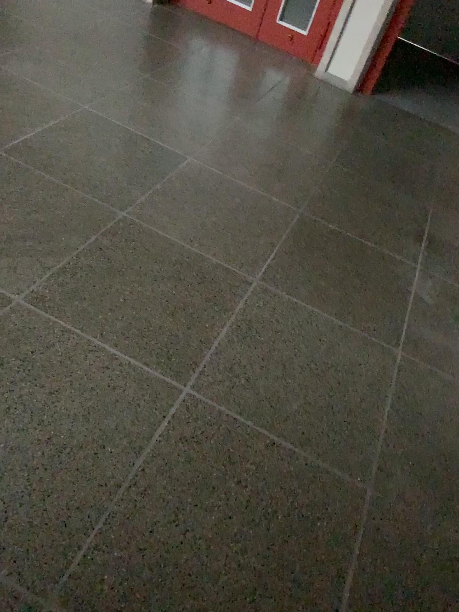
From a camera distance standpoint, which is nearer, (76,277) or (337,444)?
(337,444)

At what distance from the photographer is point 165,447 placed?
1.55 meters

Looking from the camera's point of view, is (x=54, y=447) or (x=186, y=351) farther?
(x=186, y=351)

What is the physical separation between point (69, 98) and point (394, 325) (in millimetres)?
2183

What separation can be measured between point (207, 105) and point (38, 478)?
2.68m

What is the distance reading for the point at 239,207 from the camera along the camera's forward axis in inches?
102

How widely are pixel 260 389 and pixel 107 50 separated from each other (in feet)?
9.29

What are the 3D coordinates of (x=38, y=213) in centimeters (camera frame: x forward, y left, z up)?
(215, 81, 37)

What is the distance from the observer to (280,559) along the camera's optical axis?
140 centimetres

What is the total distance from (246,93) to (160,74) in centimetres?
63

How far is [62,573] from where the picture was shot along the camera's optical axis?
1.24 m

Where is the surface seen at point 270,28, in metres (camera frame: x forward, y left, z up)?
(4.43, -0.36, 2.36)

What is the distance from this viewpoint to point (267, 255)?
2371 mm

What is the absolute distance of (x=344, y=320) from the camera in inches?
86.1

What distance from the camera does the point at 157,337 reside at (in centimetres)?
184

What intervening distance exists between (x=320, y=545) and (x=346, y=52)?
12.4 ft

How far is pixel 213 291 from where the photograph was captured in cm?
210

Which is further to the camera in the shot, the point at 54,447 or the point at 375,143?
the point at 375,143

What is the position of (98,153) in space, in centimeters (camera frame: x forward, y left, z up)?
(259, 67, 75)

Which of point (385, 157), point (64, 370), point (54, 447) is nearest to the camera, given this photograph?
point (54, 447)

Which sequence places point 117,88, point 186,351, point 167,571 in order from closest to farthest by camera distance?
1. point 167,571
2. point 186,351
3. point 117,88

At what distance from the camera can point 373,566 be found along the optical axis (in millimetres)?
1466

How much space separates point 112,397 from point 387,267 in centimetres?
158
